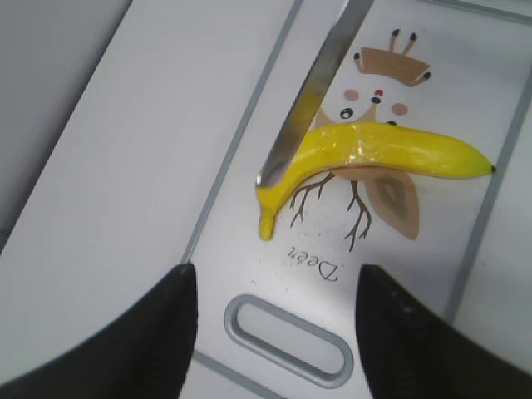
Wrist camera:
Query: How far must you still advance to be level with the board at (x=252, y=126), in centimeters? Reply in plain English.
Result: Along the tool axis, the board at (x=252, y=126) sits beyond the tool tip by 27.6 cm.
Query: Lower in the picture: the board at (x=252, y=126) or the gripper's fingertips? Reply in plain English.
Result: In the picture, the gripper's fingertips appear lower than the board at (x=252, y=126).
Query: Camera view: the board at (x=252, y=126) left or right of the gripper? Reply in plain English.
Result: Aligning the TCP with the board at (x=252, y=126) requires a shift to the left.
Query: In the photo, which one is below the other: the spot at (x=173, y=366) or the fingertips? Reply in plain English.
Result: The spot at (x=173, y=366) appears below the fingertips in the photo.
